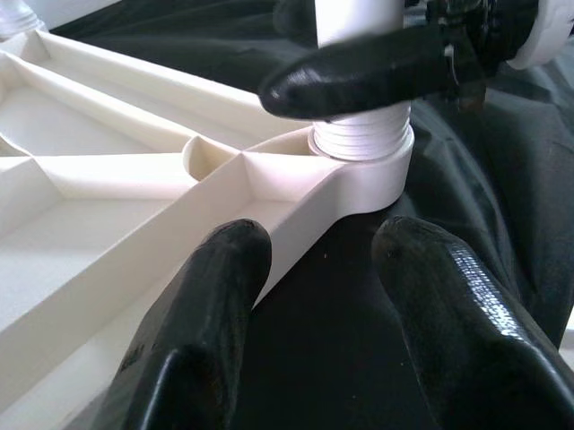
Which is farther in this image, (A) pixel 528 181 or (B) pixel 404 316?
(A) pixel 528 181

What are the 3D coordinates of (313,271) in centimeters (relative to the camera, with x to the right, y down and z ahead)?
(1.1, 2.5, 16.2)

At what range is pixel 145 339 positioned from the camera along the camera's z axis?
0.198 feet

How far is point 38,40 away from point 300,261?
1.114 feet

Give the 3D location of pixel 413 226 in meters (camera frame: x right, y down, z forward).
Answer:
(0.029, 0.002, 0.086)

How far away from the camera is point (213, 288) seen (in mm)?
66

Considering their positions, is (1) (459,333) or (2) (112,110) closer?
(1) (459,333)

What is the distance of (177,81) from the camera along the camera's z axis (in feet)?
0.769

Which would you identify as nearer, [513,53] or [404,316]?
[404,316]

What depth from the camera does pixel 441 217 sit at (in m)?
0.173

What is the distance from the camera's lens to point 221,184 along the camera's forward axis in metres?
0.141

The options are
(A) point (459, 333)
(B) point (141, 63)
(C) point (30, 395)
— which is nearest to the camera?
(A) point (459, 333)

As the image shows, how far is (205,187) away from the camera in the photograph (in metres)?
0.133

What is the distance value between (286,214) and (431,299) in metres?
0.066

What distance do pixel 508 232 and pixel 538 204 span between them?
0.082 ft

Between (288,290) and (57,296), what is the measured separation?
84mm

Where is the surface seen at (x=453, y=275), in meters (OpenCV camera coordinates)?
(0.030, 0.011, 0.066)

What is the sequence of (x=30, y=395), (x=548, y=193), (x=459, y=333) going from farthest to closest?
(x=548, y=193) → (x=30, y=395) → (x=459, y=333)

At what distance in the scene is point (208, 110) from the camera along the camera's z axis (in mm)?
225

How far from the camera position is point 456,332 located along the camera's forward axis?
0.200 ft

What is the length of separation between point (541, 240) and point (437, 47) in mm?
100

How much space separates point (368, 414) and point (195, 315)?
0.267 ft

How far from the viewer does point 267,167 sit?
14.6cm
